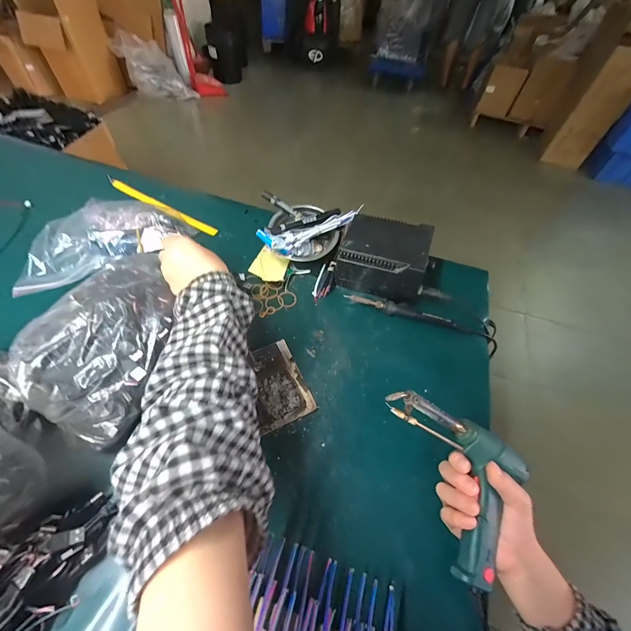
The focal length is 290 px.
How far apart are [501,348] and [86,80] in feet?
10.128

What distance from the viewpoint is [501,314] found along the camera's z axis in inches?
57.50

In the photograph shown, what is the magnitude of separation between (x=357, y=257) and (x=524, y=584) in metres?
0.427

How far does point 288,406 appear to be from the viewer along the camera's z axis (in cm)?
40.0

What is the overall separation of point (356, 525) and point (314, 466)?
80 mm

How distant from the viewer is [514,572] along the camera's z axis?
29.7 centimetres

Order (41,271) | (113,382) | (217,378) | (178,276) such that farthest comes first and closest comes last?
(41,271), (178,276), (113,382), (217,378)

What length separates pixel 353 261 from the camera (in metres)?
0.471

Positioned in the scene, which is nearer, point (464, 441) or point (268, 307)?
point (464, 441)

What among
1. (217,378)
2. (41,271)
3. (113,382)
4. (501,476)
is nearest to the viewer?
(217,378)

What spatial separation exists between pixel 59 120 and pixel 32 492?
1086mm

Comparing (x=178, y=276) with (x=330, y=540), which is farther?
(x=178, y=276)

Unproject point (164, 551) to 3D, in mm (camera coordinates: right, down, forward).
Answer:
(-84, 131, 162)

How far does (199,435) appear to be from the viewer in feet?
0.663

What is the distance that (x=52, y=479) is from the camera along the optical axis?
0.352 meters

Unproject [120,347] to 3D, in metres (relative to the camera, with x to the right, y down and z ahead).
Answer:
(-0.225, 0.037, 0.338)

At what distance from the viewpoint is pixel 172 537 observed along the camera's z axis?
0.166 m

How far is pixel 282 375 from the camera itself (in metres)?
0.427

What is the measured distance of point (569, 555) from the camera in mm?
1044

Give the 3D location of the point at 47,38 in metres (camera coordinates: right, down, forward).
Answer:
(-1.650, -1.704, 1.804)

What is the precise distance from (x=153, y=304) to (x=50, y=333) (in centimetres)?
11.4

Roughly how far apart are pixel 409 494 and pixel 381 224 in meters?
0.405
